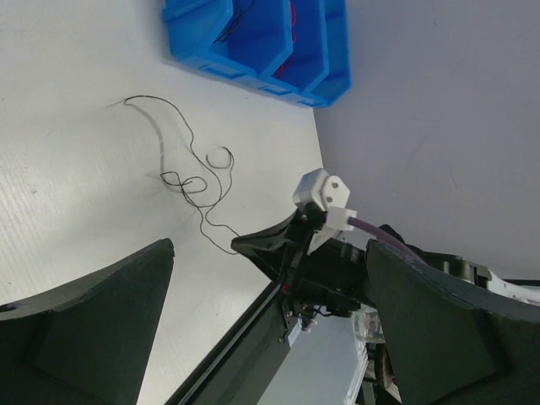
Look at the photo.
Point [83, 155] and point [25, 339] differ in depth, and the closer of them is point [25, 339].
The range from the camera to point [105, 116] is three hundred sixty-four millimetres.
Measured from the camera, the farther of point [51, 144] and point [269, 378] is point [269, 378].
Taking depth into account, point [269, 378] and point [51, 144] are five hundred thirty-nine millimetres apart.
The photo places point [461, 375] at a depth of seventy-four millimetres.
